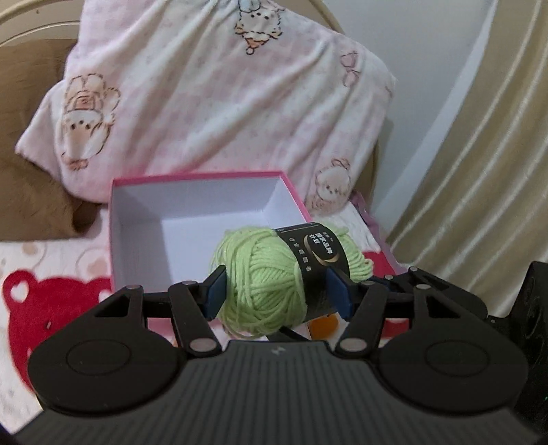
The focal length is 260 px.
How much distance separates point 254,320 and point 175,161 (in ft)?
1.035

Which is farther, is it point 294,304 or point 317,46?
point 317,46

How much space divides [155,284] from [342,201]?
42.4cm

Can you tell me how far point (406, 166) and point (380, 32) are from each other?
0.600m

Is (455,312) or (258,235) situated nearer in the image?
(455,312)

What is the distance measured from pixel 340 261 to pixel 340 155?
0.380 m

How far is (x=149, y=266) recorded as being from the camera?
35.6 centimetres

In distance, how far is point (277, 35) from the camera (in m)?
0.335

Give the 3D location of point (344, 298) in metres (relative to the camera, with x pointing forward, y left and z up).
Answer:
(0.111, -0.031, -0.039)

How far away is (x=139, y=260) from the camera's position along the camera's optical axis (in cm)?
35.4

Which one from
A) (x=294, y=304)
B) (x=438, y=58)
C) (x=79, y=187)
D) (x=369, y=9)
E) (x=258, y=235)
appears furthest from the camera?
(x=438, y=58)

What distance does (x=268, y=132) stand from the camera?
423 mm

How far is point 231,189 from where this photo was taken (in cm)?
42.2

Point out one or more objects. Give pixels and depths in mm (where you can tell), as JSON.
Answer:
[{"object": "pink-and-white pillow", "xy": [223, 96], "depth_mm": 357}, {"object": "open pink box", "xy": [205, 212], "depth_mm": 447}, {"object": "bed cover", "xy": [52, 290]}, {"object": "light green yarn ball", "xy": [274, 280], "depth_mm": 134}, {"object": "brown cushion", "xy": [31, 191]}]

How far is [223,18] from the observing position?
0.284 metres

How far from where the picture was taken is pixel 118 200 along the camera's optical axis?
331 mm

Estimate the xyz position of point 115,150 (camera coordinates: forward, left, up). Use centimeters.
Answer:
(30.4, 23.2, 9.0)

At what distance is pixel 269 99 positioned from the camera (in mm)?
385
